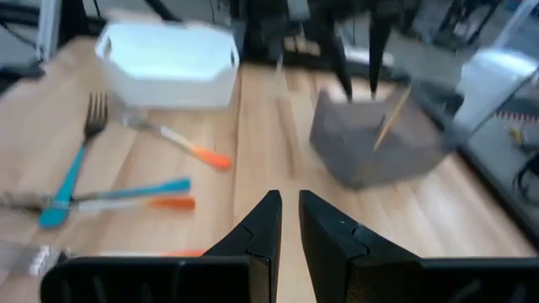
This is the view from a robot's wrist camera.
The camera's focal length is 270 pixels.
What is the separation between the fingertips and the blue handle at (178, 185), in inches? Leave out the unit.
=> 9.5
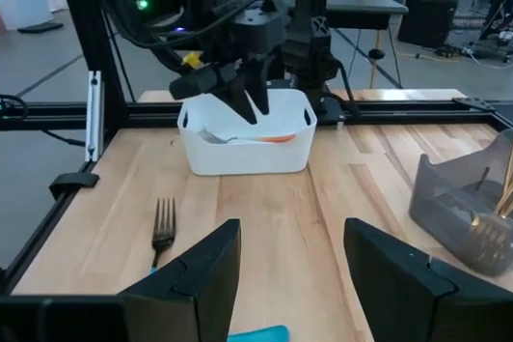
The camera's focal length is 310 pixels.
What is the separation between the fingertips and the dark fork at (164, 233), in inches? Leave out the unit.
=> 11.6
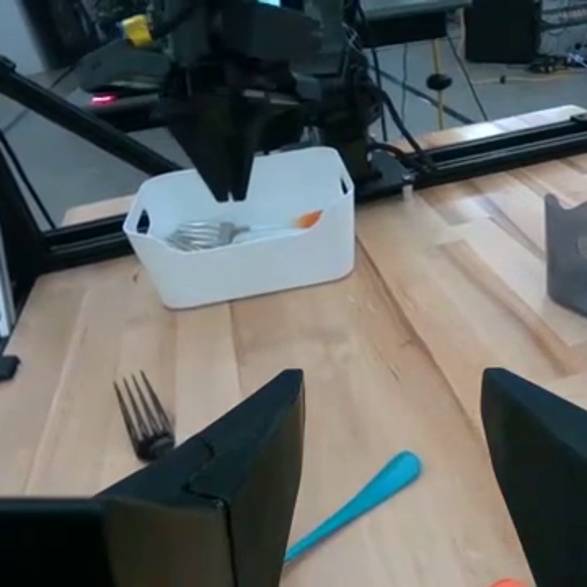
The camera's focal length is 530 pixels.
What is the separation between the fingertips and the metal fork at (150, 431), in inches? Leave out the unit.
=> 11.2
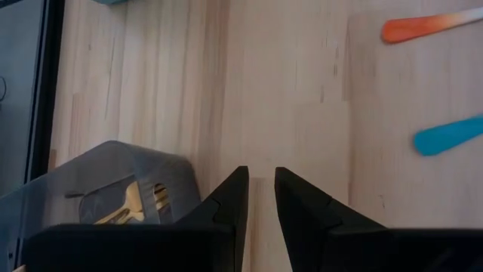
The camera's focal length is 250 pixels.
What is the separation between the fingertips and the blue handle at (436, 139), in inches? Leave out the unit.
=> 5.5
